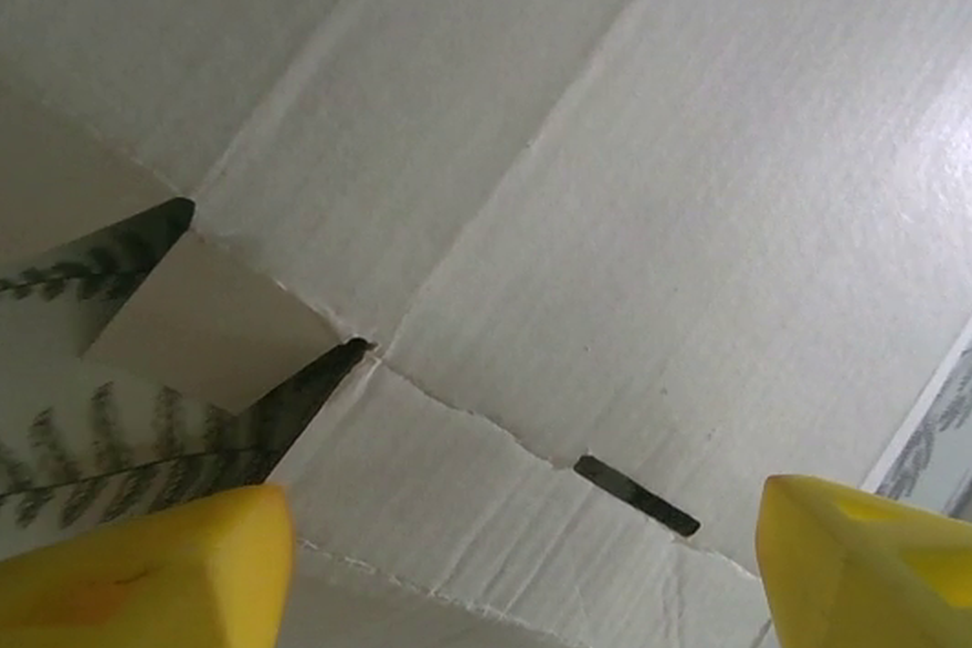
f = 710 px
In gripper coordinates, the offset from the fingertips to the paper box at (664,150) is 2.7 cm to the right, 3.1 cm up and 6.2 cm forward.
